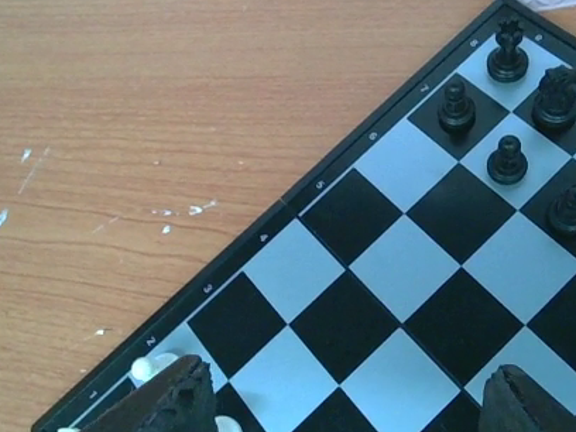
Going by depth from the camera, is pixel (163, 244) the nearer one relative to pixel (158, 431)? True or false?
false
How far is pixel (182, 418) from where the picture was taken?
8.0 cm
Going by depth from the camera, is pixel (196, 180) the nearer one relative to pixel (304, 284)? True or false?
false
Estimate the camera's range to pixel (137, 57).
32.3 cm
